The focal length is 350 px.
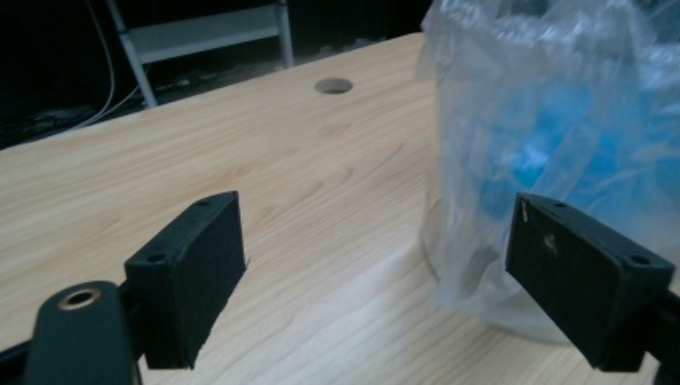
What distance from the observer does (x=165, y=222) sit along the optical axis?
0.883 ft

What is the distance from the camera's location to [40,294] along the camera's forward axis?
0.729ft

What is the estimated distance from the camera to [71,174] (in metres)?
0.314

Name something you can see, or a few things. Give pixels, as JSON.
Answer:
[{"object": "thin plastic bag", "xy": [554, 121]}]

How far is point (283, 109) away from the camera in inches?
15.72

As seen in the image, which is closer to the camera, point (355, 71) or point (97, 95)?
point (355, 71)

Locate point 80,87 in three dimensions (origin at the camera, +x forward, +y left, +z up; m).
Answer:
(1.606, 1.207, 0.492)

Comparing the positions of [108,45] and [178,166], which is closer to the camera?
[178,166]

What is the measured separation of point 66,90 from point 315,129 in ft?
5.873

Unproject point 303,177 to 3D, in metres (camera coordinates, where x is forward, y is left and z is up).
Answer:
(0.307, 0.032, 0.014)

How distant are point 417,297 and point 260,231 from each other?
122 millimetres

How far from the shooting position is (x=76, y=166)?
1.062 feet

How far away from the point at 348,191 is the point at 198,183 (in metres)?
0.131

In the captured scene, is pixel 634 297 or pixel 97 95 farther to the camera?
pixel 97 95

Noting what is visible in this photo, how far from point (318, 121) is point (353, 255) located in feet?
0.607

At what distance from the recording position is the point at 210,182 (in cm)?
30.5

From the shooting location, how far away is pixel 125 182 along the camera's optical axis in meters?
0.306

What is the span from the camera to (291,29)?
2030mm
